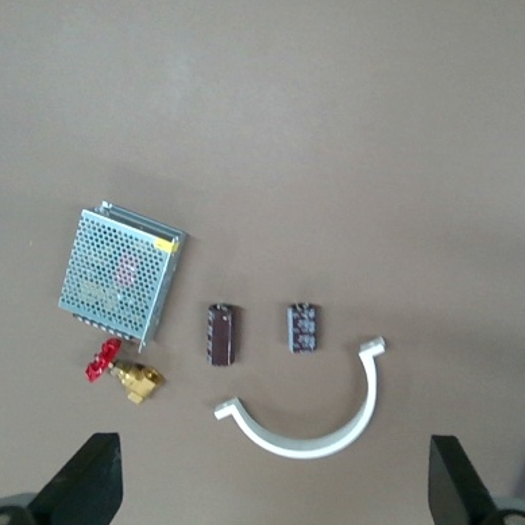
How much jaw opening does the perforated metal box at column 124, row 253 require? 10.4 centimetres
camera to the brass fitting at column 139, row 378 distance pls 57.1 centimetres
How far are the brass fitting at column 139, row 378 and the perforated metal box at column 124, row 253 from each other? 14.3 centimetres
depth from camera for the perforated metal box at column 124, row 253 52.8 centimetres
